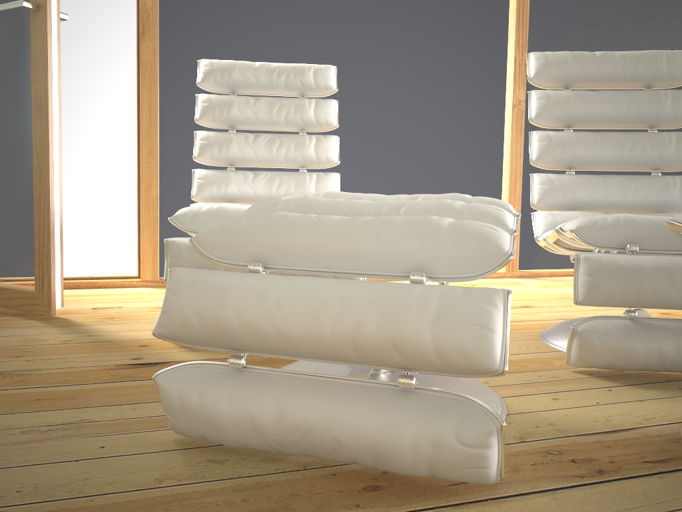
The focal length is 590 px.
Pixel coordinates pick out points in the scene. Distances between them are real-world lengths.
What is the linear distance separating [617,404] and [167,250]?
1177 millimetres

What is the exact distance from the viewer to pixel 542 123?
82.5 inches

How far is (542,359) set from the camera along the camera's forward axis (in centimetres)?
159

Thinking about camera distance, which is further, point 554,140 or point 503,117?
point 503,117

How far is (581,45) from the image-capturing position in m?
3.27

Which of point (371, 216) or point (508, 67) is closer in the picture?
point (371, 216)

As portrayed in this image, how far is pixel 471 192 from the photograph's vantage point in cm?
314

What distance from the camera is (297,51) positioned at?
2.80 metres

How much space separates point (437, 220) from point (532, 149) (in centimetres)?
124

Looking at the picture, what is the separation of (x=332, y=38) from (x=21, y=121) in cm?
147

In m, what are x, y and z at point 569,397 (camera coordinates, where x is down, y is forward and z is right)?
(0.35, 1.29, 0.50)

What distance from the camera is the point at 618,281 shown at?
1.37m

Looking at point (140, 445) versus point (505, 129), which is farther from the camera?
point (505, 129)

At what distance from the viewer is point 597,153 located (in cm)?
199

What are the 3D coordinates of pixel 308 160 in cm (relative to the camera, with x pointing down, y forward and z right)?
(-30, 231, -13)

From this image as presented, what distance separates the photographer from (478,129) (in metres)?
3.12

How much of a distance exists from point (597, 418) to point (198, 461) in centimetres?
77

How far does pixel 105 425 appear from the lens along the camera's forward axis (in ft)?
3.56

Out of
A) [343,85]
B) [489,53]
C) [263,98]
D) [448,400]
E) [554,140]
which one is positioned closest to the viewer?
[448,400]

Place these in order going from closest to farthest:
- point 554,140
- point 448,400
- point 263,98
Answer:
point 448,400 < point 554,140 < point 263,98

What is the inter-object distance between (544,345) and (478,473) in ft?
3.27

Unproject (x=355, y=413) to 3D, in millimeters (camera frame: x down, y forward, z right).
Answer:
(257, 864, 22)

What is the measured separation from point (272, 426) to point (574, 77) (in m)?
1.75
